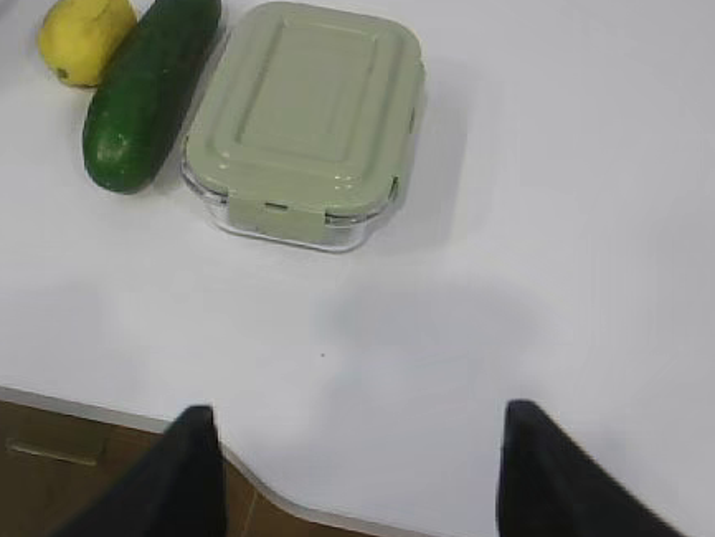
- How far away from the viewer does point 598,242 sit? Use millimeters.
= 424
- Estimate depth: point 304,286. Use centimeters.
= 40.0
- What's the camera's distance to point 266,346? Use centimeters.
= 37.9
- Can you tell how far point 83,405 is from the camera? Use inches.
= 14.2
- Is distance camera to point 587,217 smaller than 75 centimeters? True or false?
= true
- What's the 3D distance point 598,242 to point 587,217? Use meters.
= 0.017
